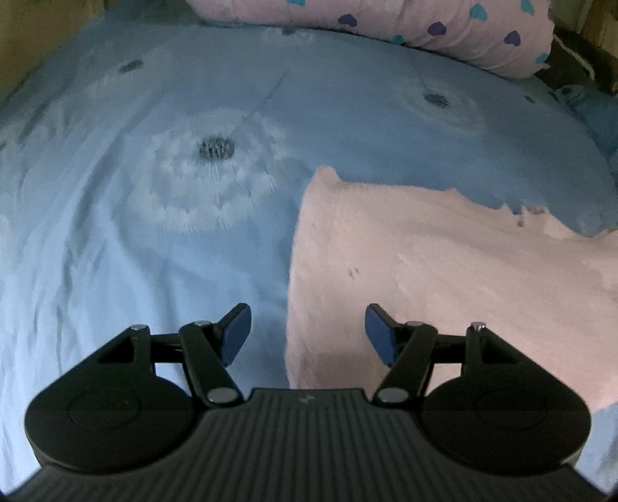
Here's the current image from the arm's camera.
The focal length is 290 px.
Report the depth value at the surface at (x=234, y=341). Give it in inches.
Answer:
Roughly 4.5 in.
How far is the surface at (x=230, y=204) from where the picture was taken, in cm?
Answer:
Roughly 26.4 cm.
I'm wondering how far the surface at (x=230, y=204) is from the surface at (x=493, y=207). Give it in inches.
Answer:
Roughly 11.6 in.
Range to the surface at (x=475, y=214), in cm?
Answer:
Roughly 27.0 cm.
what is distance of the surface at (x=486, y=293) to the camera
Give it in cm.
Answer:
Roughly 22.5 cm.
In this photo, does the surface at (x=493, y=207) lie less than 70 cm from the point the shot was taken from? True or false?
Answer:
True.
